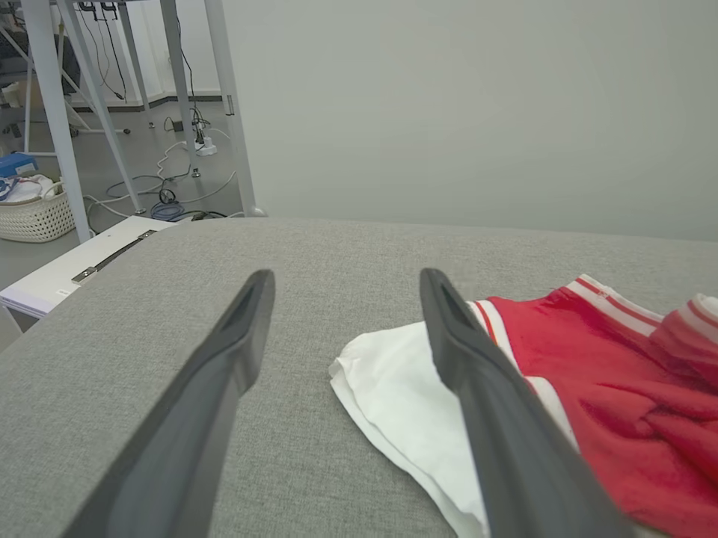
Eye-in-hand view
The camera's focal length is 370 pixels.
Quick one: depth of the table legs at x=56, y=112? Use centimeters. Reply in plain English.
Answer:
From the viewpoint of this photo, the table legs at x=56, y=112 is 78.2 cm away.
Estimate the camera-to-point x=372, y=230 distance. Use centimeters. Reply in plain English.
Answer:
Point x=372, y=230 appears at a camera distance of 40.6 cm.
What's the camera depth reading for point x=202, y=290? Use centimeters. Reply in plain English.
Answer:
The z-distance from the camera to point x=202, y=290 is 31.2 cm.
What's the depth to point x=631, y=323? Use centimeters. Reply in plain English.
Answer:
The camera is separated from point x=631, y=323 by 24.3 cm.
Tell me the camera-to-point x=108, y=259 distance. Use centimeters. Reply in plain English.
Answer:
In this image, the depth of point x=108, y=259 is roughly 68.5 cm.
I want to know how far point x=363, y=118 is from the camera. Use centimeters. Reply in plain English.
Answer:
From the lens, point x=363, y=118 is about 58.3 cm away.
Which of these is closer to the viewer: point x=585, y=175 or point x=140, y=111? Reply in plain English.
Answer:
Between point x=585, y=175 and point x=140, y=111, the one that comes first in depth is point x=585, y=175.
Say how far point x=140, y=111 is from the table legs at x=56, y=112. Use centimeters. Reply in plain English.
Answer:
The vector from point x=140, y=111 to the table legs at x=56, y=112 has a length of 197.6 cm.
